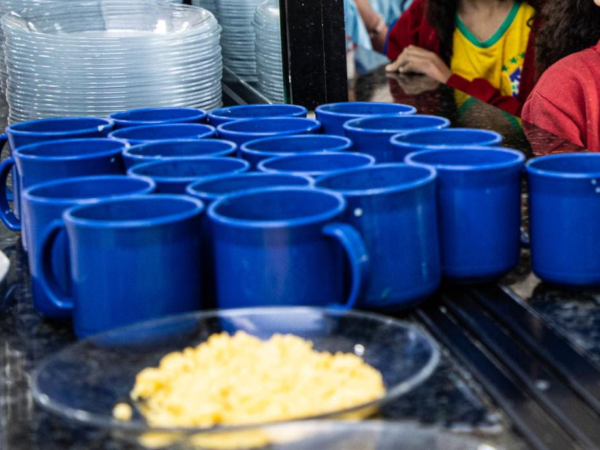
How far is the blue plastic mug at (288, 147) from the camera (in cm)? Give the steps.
Endpoints: (242, 157), (347, 137)
True size ≈ 11.2 cm
Size in pixels = sqrt((347 - 242)^2 + (157 - 137)^2) = 107 px
Focal length ≈ 1110 px
Depth = focal length * true size / size in pixels = 1110 * 11.2 / 107 = 116.2 cm
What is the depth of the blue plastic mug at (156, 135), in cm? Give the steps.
Endpoints: (110, 137), (214, 128)
True size ≈ 11.5 cm
Size in pixels = sqrt((214 - 110)^2 + (137 - 128)^2) = 104 px
Depth = focal length * true size / size in pixels = 1110 * 11.5 / 104 = 122.7 cm
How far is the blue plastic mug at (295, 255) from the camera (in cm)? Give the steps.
Endpoints: (211, 248), (365, 248)
True size ≈ 12.1 cm
Size in pixels = 365 - 211 = 154 px
Depth = focal length * true size / size in pixels = 1110 * 12.1 / 154 = 87.2 cm
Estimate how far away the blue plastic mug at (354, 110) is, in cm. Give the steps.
Endpoints: (315, 118), (417, 111)
True size ≈ 12.1 cm
Size in pixels = sqrt((417 - 315)^2 + (118 - 111)^2) = 102 px
Depth = focal length * true size / size in pixels = 1110 * 12.1 / 102 = 131.7 cm
